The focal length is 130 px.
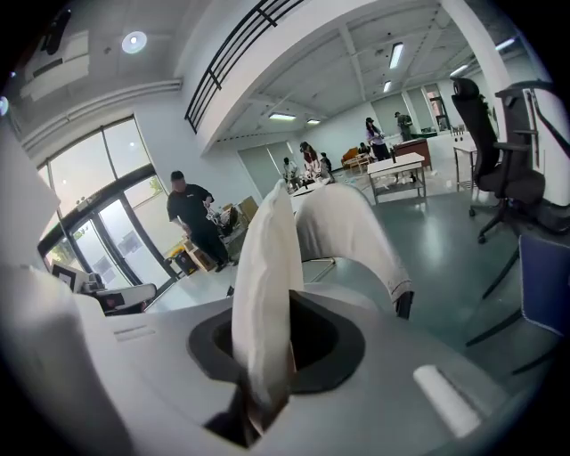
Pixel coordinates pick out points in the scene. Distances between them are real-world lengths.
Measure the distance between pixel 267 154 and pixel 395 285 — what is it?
5408 mm

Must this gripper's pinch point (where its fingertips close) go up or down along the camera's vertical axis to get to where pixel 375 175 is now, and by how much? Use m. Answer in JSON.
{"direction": "up", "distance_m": 0.666}

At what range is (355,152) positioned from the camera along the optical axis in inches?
190.73

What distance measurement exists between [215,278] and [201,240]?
0.654 m

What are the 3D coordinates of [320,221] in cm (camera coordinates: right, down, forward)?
(13.5, -1.4, 48.2)

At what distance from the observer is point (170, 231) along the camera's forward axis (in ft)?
8.794

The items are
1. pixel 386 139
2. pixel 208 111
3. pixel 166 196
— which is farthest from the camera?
pixel 386 139

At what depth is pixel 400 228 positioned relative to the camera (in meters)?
1.106

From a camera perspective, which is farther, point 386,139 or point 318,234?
point 386,139

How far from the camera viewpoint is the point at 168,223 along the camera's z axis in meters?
2.666

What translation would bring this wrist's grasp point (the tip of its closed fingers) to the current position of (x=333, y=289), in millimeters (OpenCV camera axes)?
(195, 189, 352)

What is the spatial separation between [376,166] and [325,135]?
15.210 ft

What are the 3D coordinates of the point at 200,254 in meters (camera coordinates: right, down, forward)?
(-1.515, 0.535, 2.225)

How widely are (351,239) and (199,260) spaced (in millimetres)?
2585

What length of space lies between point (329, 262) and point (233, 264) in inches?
59.98

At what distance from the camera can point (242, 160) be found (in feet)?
13.137

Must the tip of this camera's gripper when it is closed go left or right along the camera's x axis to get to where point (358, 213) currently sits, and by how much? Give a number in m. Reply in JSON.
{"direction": "right", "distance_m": 0.219}

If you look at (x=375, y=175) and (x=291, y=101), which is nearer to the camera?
(x=375, y=175)

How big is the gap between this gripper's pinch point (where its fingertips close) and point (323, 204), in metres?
0.395

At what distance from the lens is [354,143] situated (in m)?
4.658

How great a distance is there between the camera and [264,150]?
465.2 centimetres

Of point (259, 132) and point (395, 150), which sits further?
point (259, 132)

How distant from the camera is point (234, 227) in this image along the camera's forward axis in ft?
6.748

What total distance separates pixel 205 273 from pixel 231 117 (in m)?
3.078

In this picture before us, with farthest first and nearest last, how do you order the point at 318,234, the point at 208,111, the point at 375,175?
the point at 208,111 → the point at 375,175 → the point at 318,234

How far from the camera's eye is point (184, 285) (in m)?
2.256

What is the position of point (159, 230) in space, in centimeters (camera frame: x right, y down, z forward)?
(-289.0, 11.8, 250.3)
